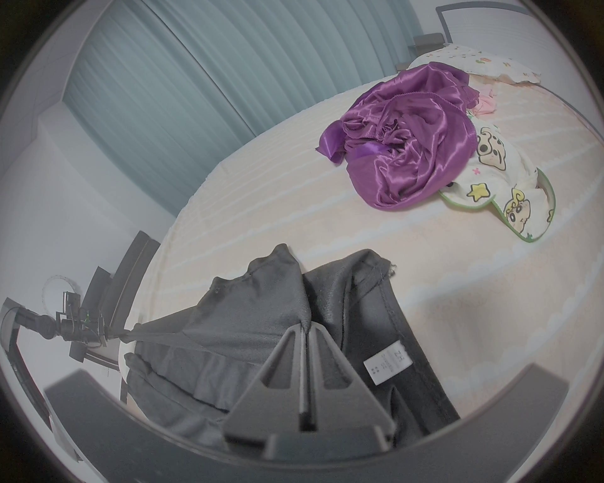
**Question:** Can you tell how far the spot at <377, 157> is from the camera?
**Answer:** 182 mm.

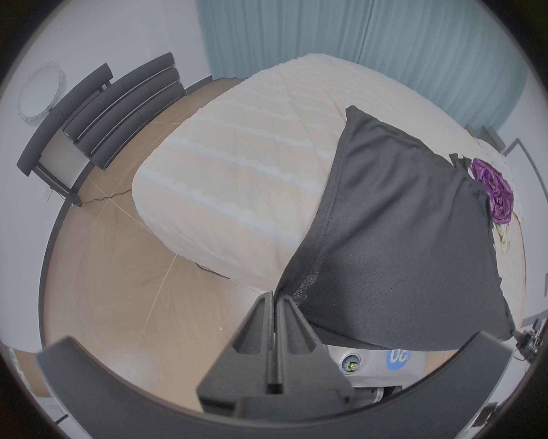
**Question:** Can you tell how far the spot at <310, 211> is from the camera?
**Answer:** 181 mm.

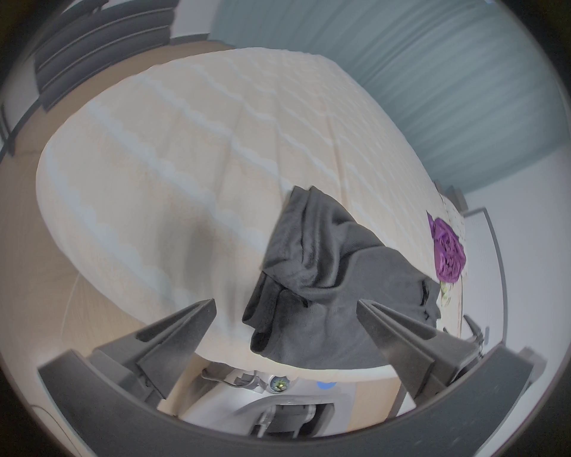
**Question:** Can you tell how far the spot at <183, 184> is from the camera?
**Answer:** 119 mm.

